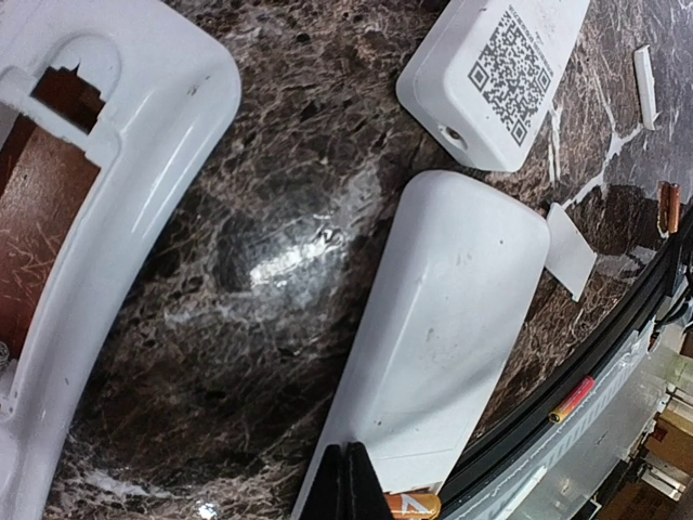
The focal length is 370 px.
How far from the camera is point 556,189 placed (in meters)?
0.13

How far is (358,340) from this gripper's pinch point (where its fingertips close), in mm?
34

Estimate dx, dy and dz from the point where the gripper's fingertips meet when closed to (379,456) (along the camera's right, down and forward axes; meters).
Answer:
(0.010, 0.002, 0.005)

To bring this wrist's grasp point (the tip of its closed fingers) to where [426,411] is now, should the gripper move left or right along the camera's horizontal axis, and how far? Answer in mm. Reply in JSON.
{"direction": "right", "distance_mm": 23}

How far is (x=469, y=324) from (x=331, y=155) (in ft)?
0.19

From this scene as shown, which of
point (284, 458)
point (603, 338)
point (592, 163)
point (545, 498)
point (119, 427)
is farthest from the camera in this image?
point (545, 498)

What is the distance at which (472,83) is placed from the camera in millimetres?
71

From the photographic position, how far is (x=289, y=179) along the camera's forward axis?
82 millimetres

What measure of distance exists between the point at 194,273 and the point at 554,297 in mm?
152

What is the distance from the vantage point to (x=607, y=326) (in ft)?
0.68

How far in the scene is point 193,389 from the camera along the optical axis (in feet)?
0.28

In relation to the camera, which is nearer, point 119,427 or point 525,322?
point 119,427

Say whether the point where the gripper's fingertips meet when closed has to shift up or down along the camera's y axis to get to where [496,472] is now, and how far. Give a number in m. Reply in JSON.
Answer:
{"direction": "down", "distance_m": 0.071}

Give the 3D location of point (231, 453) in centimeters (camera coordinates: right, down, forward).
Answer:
(-3.1, 5.6, 9.5)

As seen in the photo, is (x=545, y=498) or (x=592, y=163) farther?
(x=545, y=498)

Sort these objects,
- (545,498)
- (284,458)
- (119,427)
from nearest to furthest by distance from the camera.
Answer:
(119,427) < (284,458) < (545,498)

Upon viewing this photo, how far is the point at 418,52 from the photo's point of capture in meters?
0.08

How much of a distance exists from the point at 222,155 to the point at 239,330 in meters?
0.04

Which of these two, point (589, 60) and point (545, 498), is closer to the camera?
point (589, 60)

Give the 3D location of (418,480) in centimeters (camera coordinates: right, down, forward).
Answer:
(2.8, 7.5, 11.0)

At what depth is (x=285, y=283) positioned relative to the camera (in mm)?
88

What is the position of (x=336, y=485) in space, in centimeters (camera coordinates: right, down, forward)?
(0.0, 4.8, 7.0)

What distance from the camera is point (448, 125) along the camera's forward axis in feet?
0.27

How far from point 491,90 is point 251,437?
11.0 cm

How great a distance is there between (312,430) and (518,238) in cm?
8.3

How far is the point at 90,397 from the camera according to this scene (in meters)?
0.07

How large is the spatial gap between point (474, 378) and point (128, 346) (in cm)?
9.6
